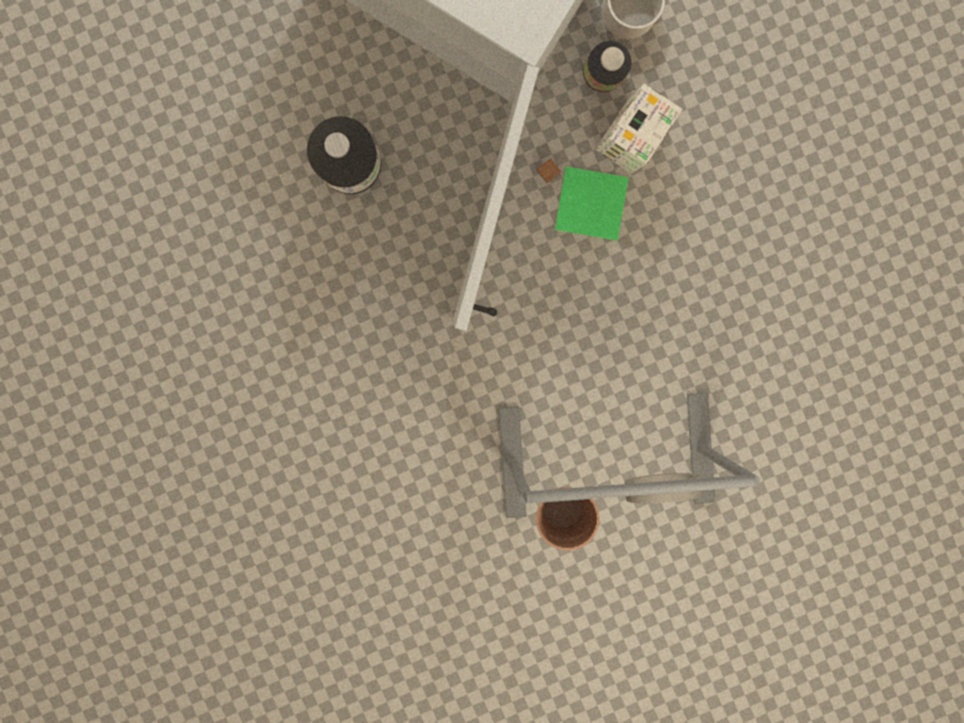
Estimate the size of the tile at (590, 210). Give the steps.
Real size ≈ 9.1 cm
Opposite edges: (586, 235), (597, 173)
Size in the image = √((597 − 586)² + (235 − 173)²) = 63 px
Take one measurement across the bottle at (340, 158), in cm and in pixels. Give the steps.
Real size ≈ 8.6 cm
Opposite edges: (321, 178), (368, 131)
Size in the image = √((368 − 321)² + (178 − 131)²) = 66 px
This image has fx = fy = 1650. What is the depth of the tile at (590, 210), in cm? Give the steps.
Depth = focal length × real size / size in the image = 1650 × 9.1 / 63 = 238.3 cm
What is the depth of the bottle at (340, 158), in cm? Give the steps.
Depth = focal length × real size / size in the image = 1650 × 8.6 / 66 = 215.0 cm
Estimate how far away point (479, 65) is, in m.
2.353
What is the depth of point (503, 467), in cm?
238.5
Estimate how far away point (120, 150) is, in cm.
236.3
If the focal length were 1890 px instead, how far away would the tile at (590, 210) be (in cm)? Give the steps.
Depth = focal length × real size / size in the image = 1890 × 9.1 / 63 = 273.0 cm
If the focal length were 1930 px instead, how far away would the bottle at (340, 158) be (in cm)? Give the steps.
Depth = focal length × real size / size in the image = 1930 × 8.6 / 66 = 251.5 cm
